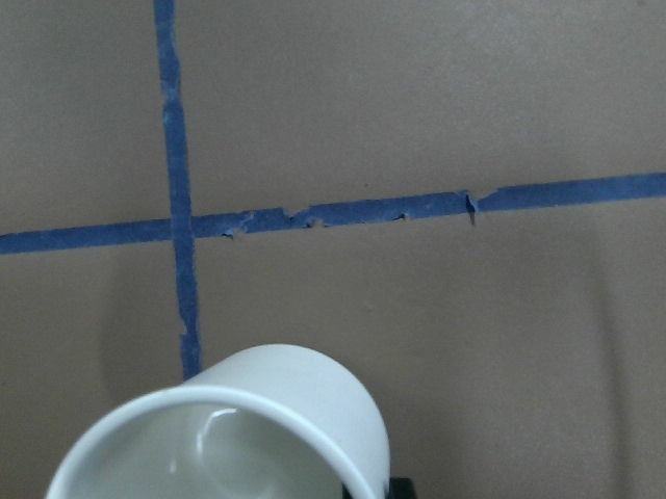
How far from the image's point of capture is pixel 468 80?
0.202 metres

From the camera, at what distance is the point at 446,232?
20.1cm

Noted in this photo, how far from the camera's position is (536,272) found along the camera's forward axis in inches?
7.74

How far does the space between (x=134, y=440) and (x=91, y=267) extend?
0.087 metres

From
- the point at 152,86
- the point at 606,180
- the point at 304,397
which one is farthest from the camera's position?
the point at 152,86

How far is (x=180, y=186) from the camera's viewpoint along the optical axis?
0.707 ft

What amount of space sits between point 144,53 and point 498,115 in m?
0.160

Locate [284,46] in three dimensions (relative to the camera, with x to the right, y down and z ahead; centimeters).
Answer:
(-2.2, -8.9, 21.2)

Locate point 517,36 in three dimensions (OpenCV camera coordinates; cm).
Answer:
(7.6, -8.8, 20.0)

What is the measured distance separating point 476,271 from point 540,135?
0.062 metres

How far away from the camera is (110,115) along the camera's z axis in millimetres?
220

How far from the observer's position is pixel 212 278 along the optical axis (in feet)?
0.698

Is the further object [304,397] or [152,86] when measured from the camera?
[152,86]

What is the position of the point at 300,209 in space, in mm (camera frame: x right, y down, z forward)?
(-15, -17, 209)

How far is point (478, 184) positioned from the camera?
0.200 m

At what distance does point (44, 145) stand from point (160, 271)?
0.271 ft

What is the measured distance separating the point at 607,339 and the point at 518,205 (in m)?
0.064

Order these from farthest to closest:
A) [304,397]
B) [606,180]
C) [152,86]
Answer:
[152,86]
[606,180]
[304,397]

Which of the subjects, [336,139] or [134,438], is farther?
[336,139]

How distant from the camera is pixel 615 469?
0.191 meters

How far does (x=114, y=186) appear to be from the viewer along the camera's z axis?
0.719 ft

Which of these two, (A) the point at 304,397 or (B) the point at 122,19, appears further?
(B) the point at 122,19

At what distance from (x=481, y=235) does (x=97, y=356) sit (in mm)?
178
